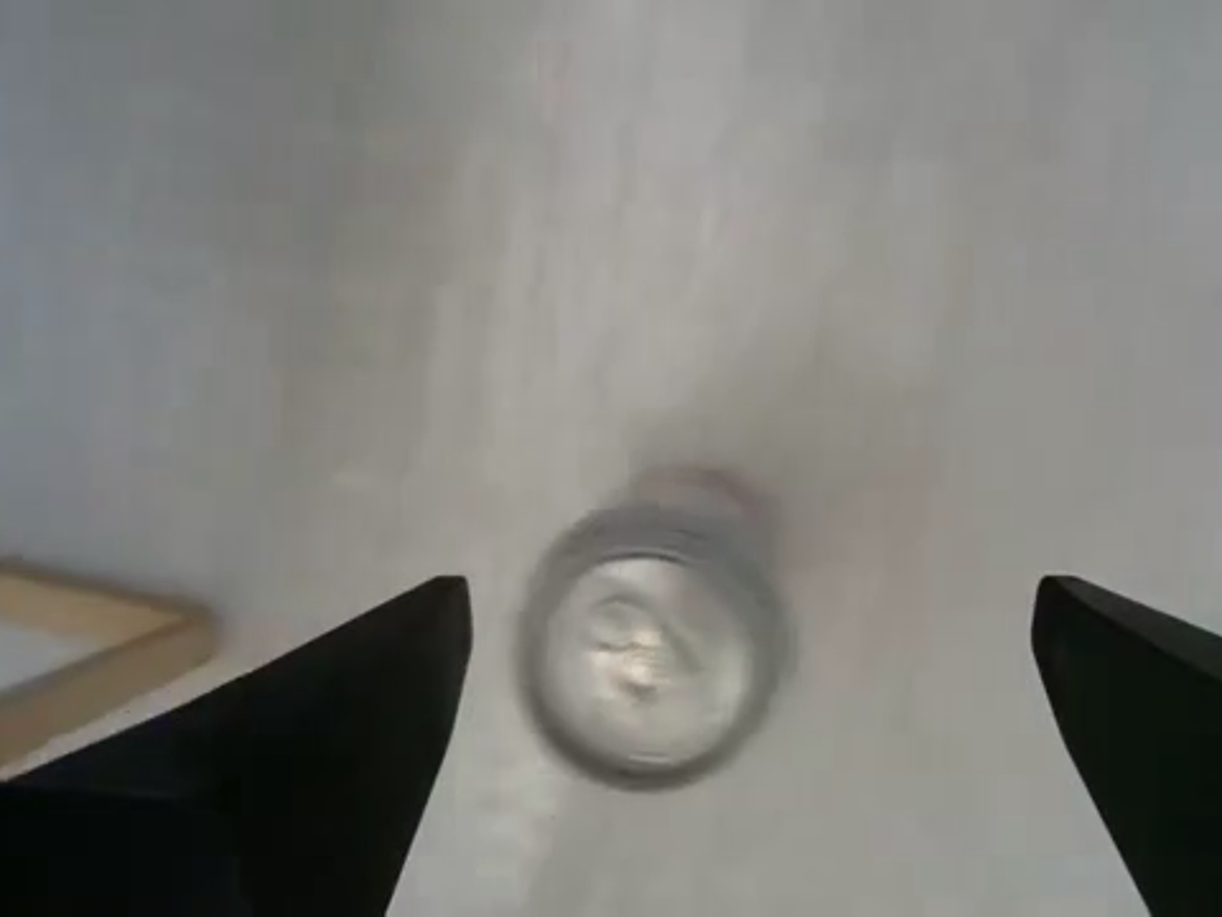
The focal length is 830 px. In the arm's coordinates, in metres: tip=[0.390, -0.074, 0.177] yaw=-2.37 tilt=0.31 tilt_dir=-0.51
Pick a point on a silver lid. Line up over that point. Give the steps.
Silver lid: pixel (653, 640)
Going straight down, the gripper lands at: (746, 491)
Offset right in the image ≈ -0.020 m
Offset up in the image ≈ -0.025 m
Image right, in the arm's axes = (cos(yaw), sin(yaw)) = (cos(-2.37), sin(-2.37)) = (-0.717, -0.697)
Image up, in the arm's axes = (-sin(yaw), cos(yaw)) = (0.697, -0.717)
Move = offset right · image right + offset up · image up = -0.020 · (-0.717, -0.697) + (-0.025) · (0.697, -0.717) = (-0.003, 0.032) m
Target = tip + move = (0.390, -0.074) + (-0.003, 0.032) = (0.387, -0.042) m
Distance to move = √((-0.003)² + 0.032²) = 0.032 m
Already lined up (within 0.02 m)? 0.032 ≥ 0.02, so no
